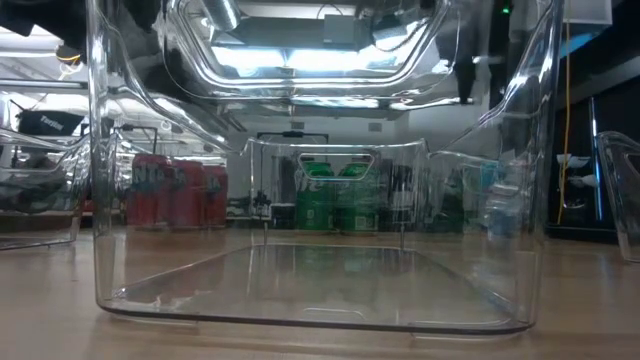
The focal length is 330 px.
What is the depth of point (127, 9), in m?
0.326
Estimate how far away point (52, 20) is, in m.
0.322
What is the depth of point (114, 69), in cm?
34.1
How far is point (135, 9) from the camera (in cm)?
32.9
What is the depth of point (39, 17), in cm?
32.3
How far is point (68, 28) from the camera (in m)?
0.324
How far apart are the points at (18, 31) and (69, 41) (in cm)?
7.0
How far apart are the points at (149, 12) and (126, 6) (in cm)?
2.5
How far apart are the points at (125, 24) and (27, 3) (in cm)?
9.1
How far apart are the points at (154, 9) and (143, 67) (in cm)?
7.2
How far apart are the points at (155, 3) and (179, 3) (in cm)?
3.4
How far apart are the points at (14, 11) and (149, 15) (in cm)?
12.5
